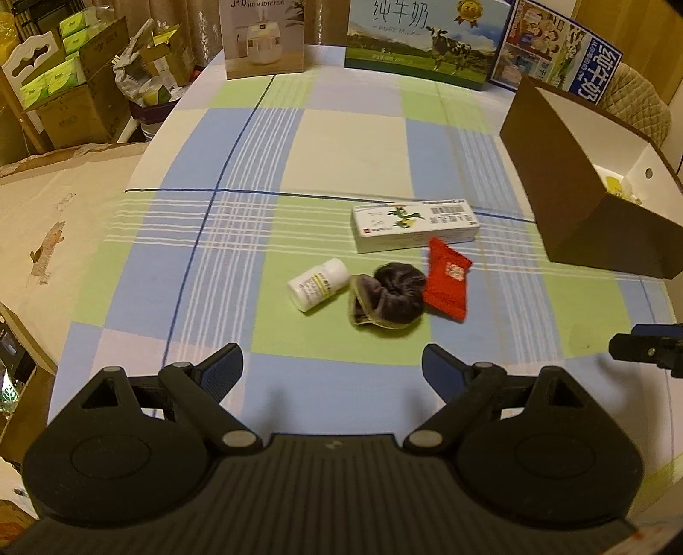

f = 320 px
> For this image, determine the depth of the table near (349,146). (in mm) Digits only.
377
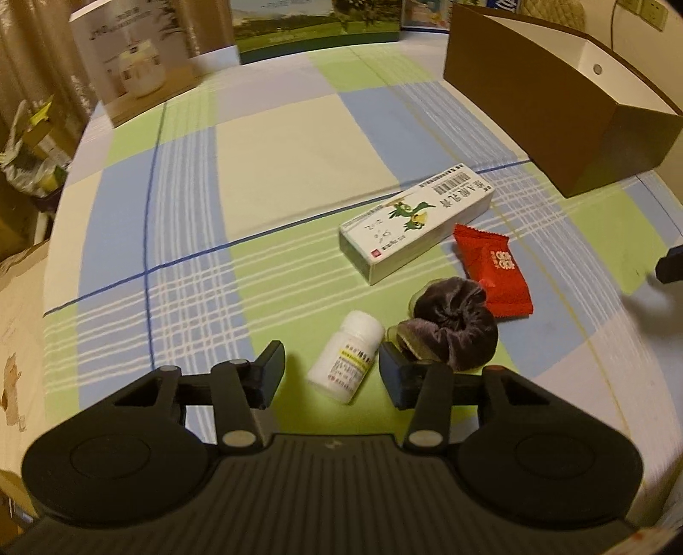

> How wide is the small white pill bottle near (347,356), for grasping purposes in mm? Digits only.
27
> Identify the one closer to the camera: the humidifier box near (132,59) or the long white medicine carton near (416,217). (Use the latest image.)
long white medicine carton
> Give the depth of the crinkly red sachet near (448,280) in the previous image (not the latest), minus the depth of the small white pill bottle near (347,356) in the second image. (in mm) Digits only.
101
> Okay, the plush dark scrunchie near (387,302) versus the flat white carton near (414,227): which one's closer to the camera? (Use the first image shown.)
plush dark scrunchie
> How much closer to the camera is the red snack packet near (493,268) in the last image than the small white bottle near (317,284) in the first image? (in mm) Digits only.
64
